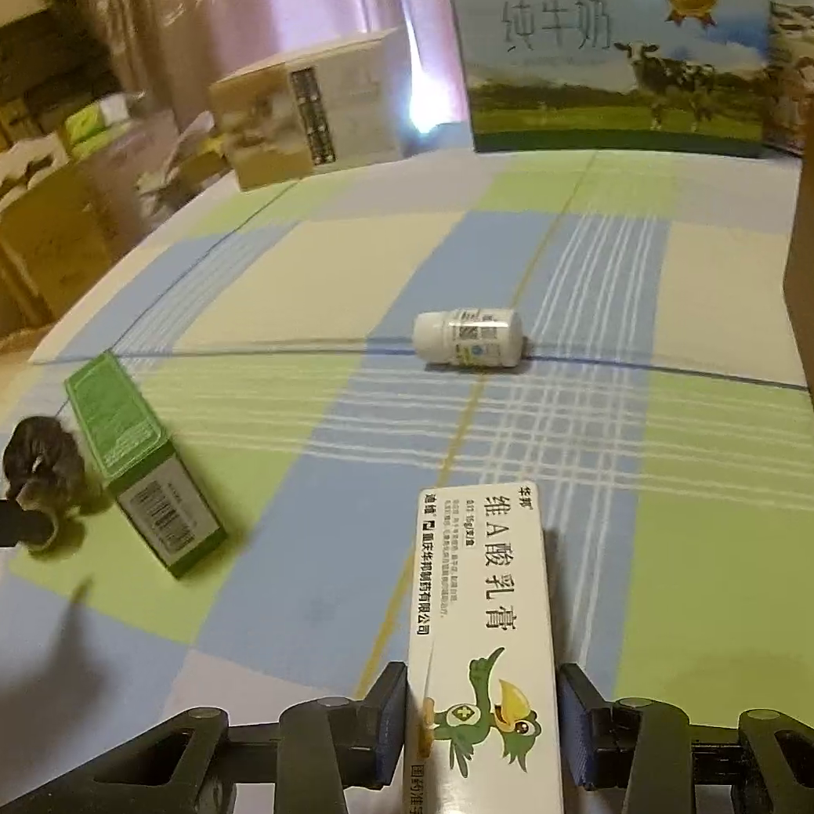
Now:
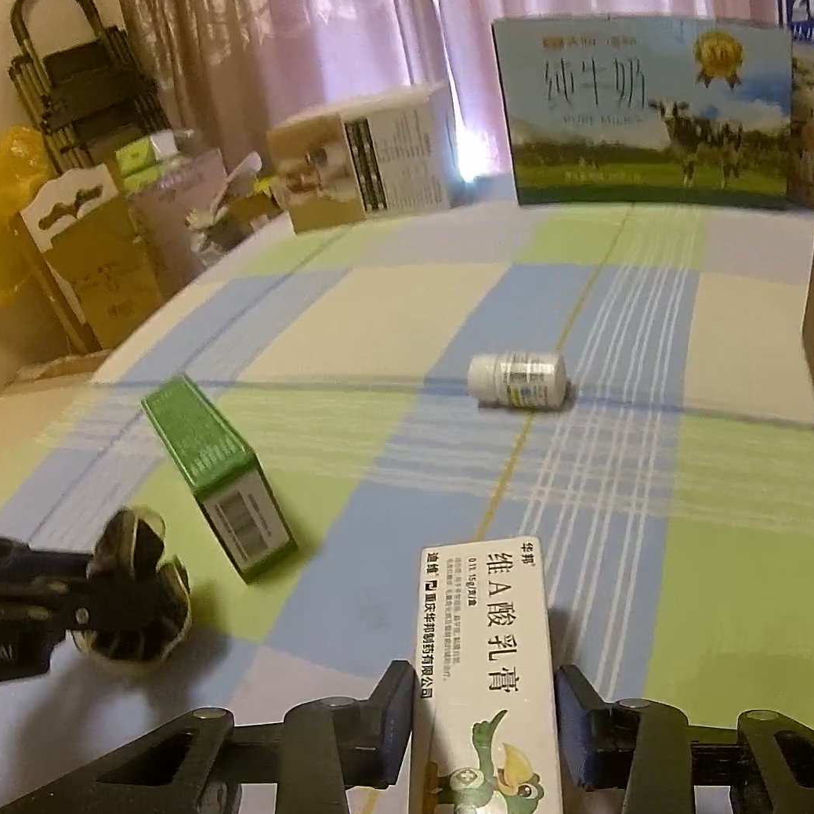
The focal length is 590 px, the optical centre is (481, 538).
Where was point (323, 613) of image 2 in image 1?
[256, 609]
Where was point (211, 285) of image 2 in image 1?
[153, 250]
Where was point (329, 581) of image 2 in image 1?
[263, 573]
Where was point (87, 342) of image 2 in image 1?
[40, 315]
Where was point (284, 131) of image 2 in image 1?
[228, 84]
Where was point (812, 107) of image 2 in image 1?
[790, 51]
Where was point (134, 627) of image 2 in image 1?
moved
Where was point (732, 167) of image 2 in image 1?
[705, 111]
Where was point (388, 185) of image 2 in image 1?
[336, 135]
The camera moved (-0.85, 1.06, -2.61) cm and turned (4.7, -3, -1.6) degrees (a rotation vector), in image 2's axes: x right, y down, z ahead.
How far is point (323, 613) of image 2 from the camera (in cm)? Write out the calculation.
In image 1: (256, 609)
Lens distortion: too large to triangulate
Depth: about 23.0 cm
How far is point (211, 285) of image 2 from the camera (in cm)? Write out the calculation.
In image 1: (153, 250)
Lens distortion: too large to triangulate
Depth: about 51.6 cm
